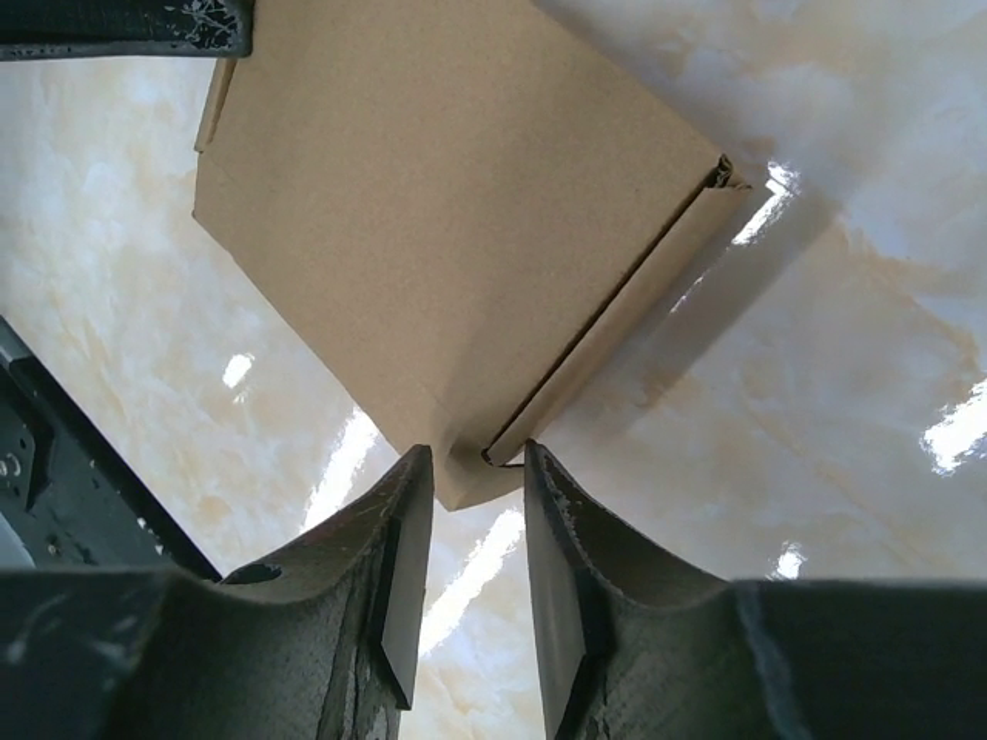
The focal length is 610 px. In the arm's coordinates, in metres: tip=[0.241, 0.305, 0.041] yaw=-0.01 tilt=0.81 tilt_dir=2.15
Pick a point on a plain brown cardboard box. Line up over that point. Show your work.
Plain brown cardboard box: at (457, 199)
Where the gripper would land: (492, 448)
Offset right in the picture ~ -0.011 m
Offset up in the picture ~ 0.062 m
Picture right, in the arm's axes = (cos(yaw), sin(yaw)) = (cos(-0.01), sin(-0.01)) = (1.000, -0.010)
Picture up, in the arm's axes = (-sin(yaw), cos(yaw)) = (0.010, 1.000)
Move = offset right * picture right + offset up * picture up = -0.011 * (1.000, -0.010) + 0.062 * (0.010, 1.000) = (-0.010, 0.062) m
Target = tip + move = (0.241, 0.305) + (-0.010, 0.062) = (0.231, 0.367) m
Distance to move = sqrt((-0.010)**2 + 0.062**2) = 0.063 m
Lined up before the move (within 0.02 m)? 0.063 >= 0.02, so no
